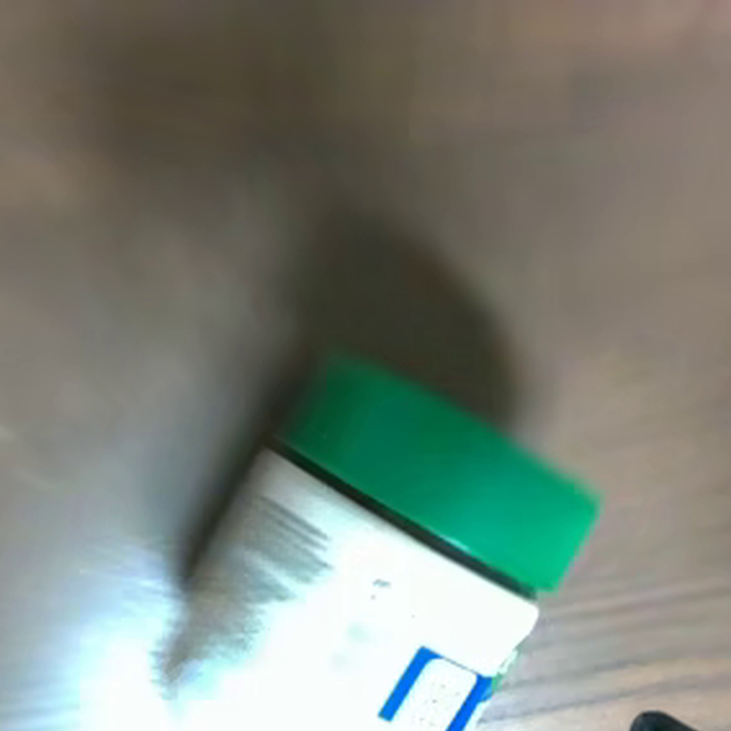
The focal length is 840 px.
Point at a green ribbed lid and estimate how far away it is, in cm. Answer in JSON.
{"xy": [379, 433], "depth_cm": 16.9}
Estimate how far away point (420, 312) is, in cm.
21.9
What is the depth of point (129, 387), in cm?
21.9
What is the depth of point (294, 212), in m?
0.22
